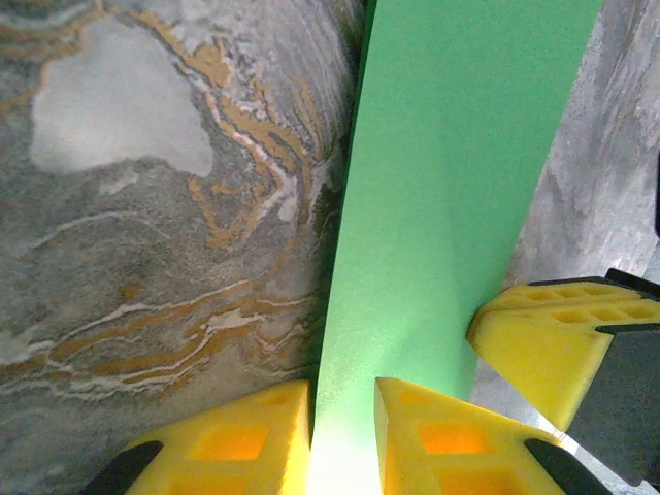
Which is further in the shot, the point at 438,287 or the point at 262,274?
the point at 438,287

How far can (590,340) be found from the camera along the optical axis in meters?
0.121

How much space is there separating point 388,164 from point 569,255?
17.5 centimetres

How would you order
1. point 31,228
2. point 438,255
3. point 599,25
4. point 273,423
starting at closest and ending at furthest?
point 31,228 < point 273,423 < point 438,255 < point 599,25

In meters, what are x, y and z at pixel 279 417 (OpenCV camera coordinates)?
(-0.010, 0.030, 0.071)

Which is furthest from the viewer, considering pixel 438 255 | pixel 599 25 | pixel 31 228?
pixel 599 25

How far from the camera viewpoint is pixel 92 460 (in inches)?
2.41

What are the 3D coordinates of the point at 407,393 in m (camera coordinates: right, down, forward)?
(0.014, 0.029, 0.080)

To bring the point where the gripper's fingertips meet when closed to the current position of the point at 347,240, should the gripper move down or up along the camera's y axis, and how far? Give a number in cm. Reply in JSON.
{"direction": "up", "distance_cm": 3.7}

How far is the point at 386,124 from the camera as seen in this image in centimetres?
8.1

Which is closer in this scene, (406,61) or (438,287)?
(406,61)

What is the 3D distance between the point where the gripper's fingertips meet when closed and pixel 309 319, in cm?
2.2

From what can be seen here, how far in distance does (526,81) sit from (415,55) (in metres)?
0.052

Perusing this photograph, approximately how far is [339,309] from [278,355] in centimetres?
1.7

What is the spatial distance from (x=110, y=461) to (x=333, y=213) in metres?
0.056

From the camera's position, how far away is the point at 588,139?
17.3 cm

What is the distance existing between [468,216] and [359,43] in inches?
2.56

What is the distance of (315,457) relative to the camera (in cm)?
10.5

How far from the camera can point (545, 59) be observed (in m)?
0.117

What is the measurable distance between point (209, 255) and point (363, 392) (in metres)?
0.067

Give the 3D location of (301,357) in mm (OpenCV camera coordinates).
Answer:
(-7, 24, 88)

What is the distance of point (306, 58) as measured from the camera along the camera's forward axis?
2.51 inches

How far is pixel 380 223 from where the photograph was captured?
0.091m

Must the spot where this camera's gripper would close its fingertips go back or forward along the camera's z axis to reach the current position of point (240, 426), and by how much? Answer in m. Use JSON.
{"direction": "back", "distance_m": 0.023}

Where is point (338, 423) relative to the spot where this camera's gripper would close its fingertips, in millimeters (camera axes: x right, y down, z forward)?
(0, 12, 15)

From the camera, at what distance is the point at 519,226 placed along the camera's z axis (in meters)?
0.147

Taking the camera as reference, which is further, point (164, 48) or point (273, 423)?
point (273, 423)
